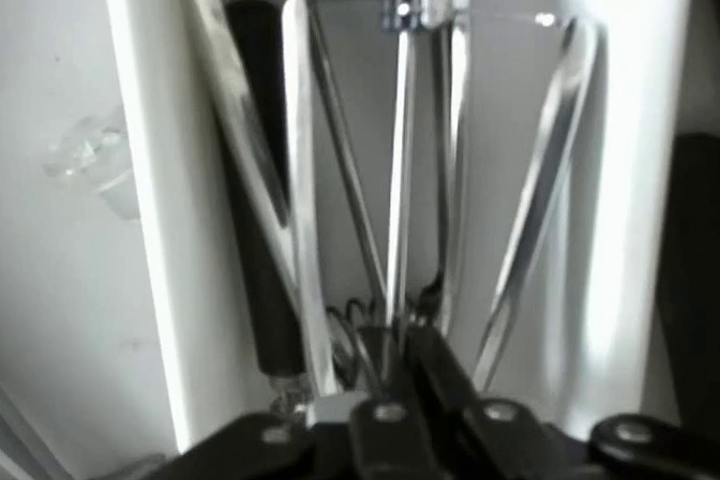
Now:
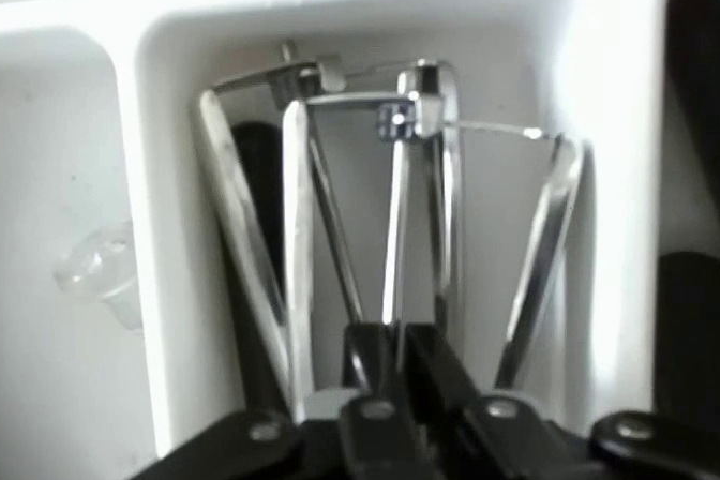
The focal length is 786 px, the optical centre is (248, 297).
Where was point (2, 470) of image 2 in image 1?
[5, 356]
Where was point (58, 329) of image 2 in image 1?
[51, 218]
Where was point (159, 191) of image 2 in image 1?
[151, 83]
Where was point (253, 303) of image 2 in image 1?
[252, 195]
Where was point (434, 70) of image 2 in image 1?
out of view
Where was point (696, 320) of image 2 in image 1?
[702, 204]
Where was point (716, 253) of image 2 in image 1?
out of view
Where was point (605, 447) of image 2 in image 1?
on the gripper
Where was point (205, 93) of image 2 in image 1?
out of view
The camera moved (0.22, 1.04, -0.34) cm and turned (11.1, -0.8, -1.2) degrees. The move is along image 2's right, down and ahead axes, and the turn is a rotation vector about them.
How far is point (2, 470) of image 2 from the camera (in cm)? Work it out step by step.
Match in image 1: (5, 356)
Lens distortion: small
With the camera's turn undone = (5, 356) rotated by (-11.1, 0.8, 1.2) degrees = (6, 508)
Parallax in y = 508 - 470 = 38 px
Pixels from centre = 508 - 297 = 211 px
Depth = (focal length * move down - pixels from centre * move ahead) / parallax = (786 * 1.04 - 211 * (-0.34)) / 38 = (817.44 - (-71.74)) / 38 = 889.18 / 38 = 23.4 cm
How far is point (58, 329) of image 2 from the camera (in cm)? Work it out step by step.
Match in image 1: (51, 218)
Lens distortion: small
With the camera's turn undone = (51, 218) rotated by (-11.1, 0.8, 1.2) degrees = (63, 367)
Parallax in y = 367 - 329 = 38 px
Pixels from centre = 367 - 297 = 70 px
Depth = (focal length * move down - pixels from centre * move ahead) / parallax = (786 * 1.04 - 70 * (-0.34)) / 38 = (817.44 - (-23.8)) / 38 = 841.24 / 38 = 22.1 cm
